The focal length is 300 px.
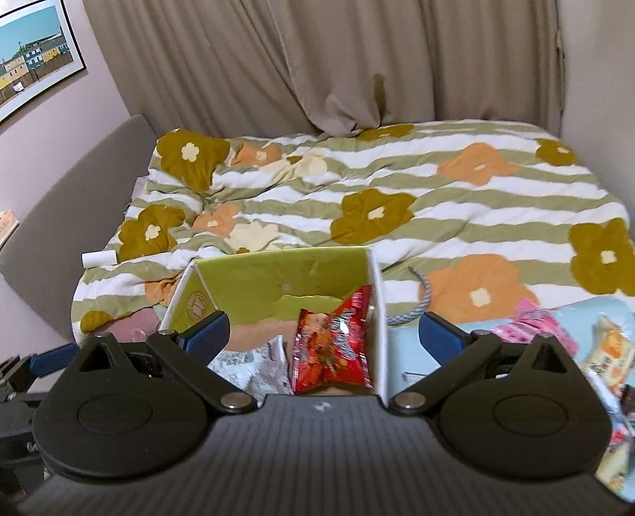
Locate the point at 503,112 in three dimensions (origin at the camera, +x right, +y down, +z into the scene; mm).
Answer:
(852, -632, 1097)

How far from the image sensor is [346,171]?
103.4 cm

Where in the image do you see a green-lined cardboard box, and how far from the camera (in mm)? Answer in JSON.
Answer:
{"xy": [278, 278], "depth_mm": 394}

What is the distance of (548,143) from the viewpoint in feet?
2.864

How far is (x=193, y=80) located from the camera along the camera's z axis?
46.78 inches

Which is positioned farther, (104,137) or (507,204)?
(104,137)

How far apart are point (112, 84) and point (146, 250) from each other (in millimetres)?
1065

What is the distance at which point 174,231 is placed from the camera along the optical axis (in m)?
0.931

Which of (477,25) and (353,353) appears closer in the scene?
(353,353)

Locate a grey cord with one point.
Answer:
[427,293]

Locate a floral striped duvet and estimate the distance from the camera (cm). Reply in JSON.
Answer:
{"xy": [397, 206], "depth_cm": 82.6}

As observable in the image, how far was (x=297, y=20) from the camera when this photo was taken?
2.984 feet

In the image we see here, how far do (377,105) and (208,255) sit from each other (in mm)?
951

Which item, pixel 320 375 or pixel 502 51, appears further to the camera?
pixel 502 51

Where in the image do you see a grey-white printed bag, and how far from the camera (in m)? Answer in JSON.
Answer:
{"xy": [258, 365], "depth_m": 0.322}

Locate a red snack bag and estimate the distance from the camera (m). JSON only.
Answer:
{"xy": [333, 341], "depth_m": 0.301}

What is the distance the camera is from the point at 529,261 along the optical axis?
59.9cm

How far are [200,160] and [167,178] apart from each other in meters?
0.181

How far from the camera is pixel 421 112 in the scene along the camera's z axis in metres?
1.202

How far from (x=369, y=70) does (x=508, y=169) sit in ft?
2.190

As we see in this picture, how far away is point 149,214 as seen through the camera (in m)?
0.991

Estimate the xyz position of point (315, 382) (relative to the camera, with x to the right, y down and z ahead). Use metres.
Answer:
(-0.007, 0.161, 0.326)
